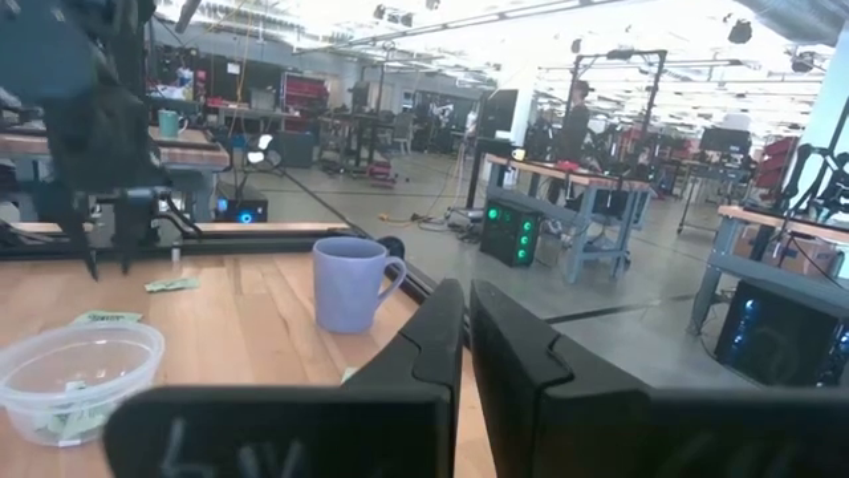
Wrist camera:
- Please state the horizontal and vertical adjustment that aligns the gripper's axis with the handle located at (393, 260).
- Move the gripper 5 cm to the left and 16 cm down.
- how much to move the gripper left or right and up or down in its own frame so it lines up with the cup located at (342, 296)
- Aligning the claw with the cup located at (342, 296) in the end effector's frame takes 11 cm to the left and 18 cm down.
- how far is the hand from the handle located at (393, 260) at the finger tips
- 44 cm from the fingertips.
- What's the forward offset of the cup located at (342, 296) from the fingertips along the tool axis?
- About 35 cm along the axis.
